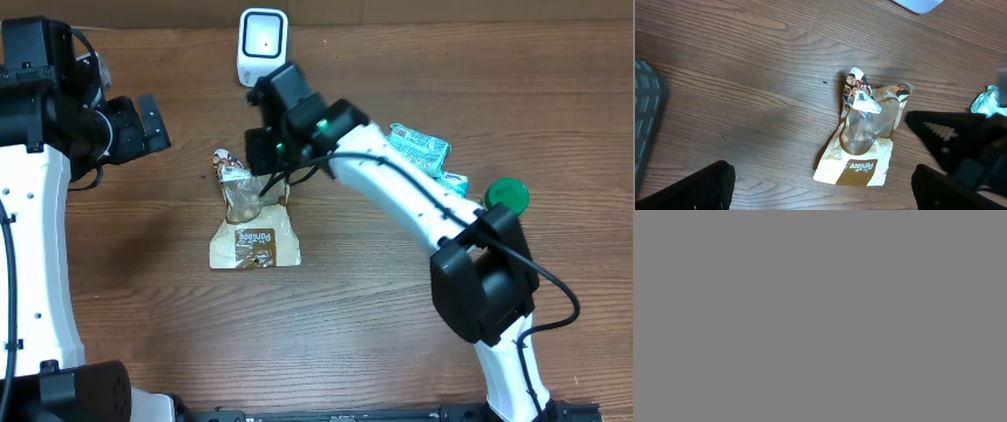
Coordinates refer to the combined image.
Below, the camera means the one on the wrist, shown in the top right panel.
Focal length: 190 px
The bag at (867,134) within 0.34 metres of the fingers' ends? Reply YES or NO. YES
